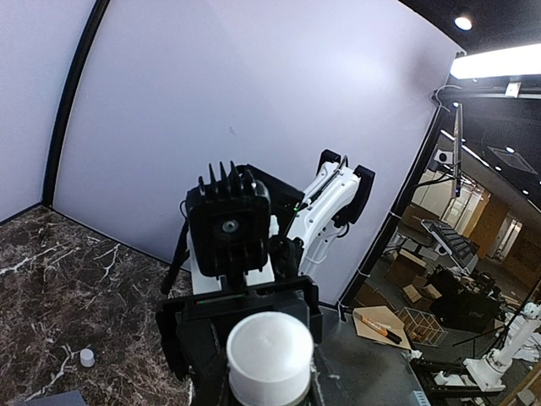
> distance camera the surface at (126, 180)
76.6cm
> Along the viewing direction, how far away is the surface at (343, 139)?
73.4cm
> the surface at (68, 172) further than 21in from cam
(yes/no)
Yes
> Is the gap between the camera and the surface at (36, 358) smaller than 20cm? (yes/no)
No
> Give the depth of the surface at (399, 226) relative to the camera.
79.8cm
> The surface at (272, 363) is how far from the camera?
6.2cm
